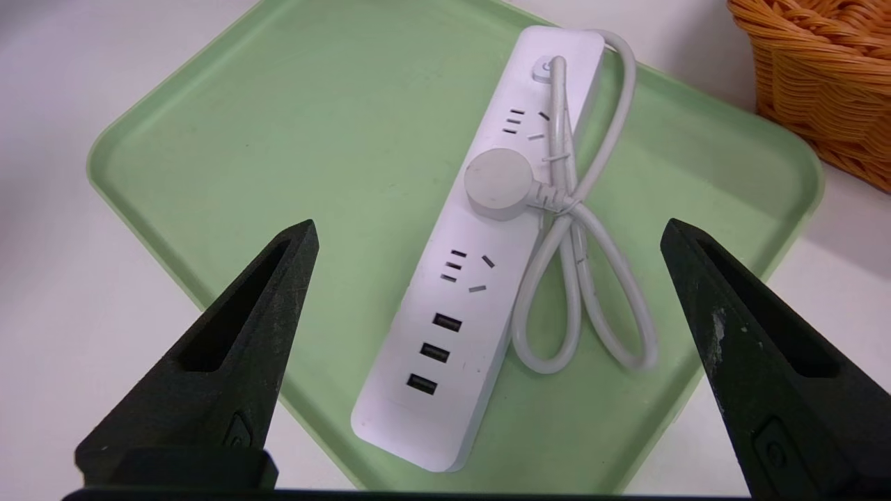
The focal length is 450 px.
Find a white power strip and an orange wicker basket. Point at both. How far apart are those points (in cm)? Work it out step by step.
White power strip: pixel (419, 409), depth ≈ 18.4 cm
Orange wicker basket: pixel (821, 39), depth ≈ 16.3 cm
Gap in the image plane ≈ 20.5 cm
Depth gap = 18.4 - 16.3 = 2.1 cm
Distance = sqrt(gap in the image plane^2 + depth gap^2) = sqrt(20.5^2 + 2.1^2) = 20.6 cm
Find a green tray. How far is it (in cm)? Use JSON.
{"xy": [310, 122], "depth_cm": 30.0}
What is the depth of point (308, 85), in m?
0.314
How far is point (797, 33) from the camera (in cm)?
16.5
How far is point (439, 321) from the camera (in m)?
0.199
